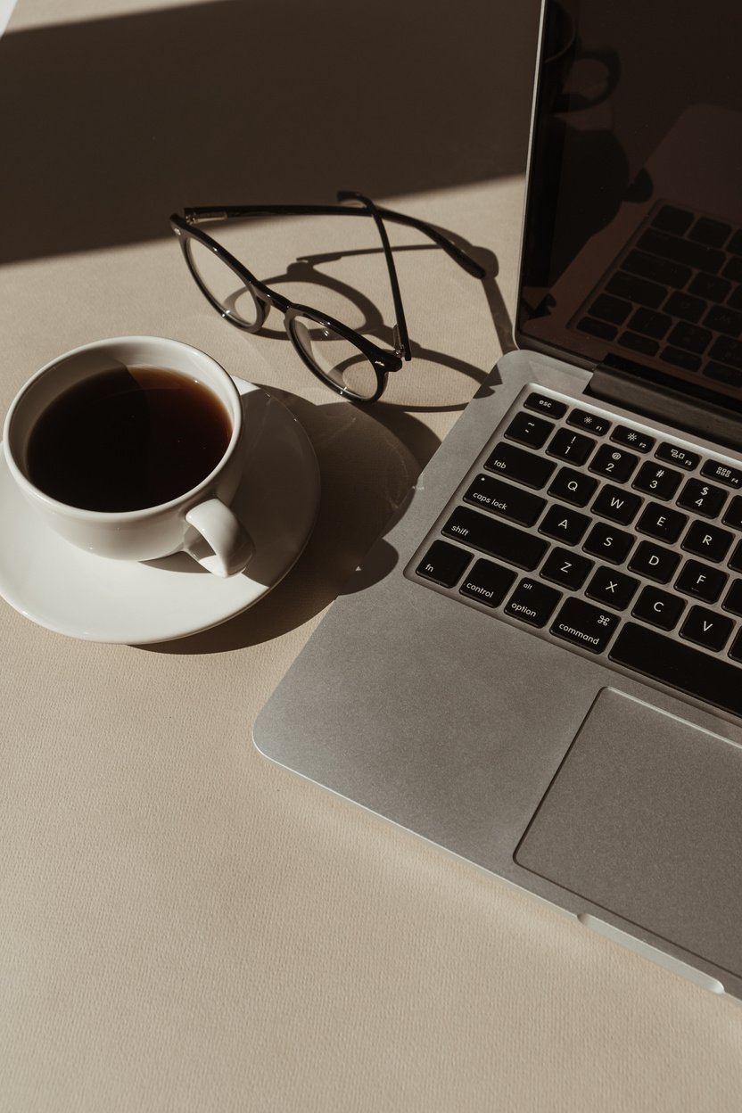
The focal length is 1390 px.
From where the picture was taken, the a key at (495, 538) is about 22.3 inches away.
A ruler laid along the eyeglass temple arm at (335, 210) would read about 5.8 inches.
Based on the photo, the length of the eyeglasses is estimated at 4.8 inches.
